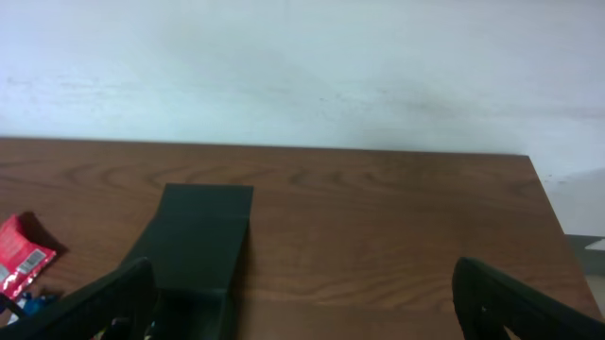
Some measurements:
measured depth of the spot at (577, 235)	103.6 centimeters
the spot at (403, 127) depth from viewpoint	70.0 centimeters
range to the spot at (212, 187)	68.6 centimeters
